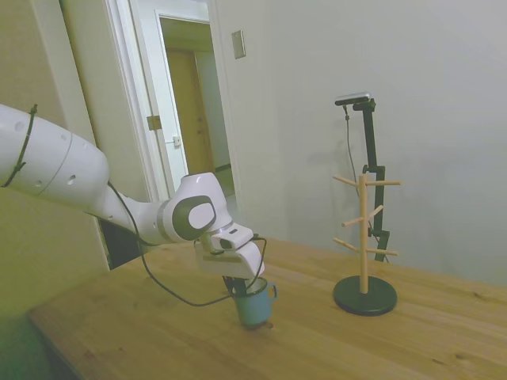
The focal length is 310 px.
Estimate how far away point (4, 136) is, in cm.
38.9
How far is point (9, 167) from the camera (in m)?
0.399
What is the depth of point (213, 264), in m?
0.757
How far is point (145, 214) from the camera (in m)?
0.656
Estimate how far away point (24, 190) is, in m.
0.434
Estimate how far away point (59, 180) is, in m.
0.437
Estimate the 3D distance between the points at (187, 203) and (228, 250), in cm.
15.0
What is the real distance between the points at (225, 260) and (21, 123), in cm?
46.8
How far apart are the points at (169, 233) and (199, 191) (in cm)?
10.7
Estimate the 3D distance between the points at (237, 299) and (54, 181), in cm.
49.1
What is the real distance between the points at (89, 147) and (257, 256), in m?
0.394
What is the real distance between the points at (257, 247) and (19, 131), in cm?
47.1
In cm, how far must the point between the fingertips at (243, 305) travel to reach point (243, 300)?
2.3
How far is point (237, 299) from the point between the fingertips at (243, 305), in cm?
2.7
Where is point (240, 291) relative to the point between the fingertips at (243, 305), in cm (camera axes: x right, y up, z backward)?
-0.7, 4.3, 2.5
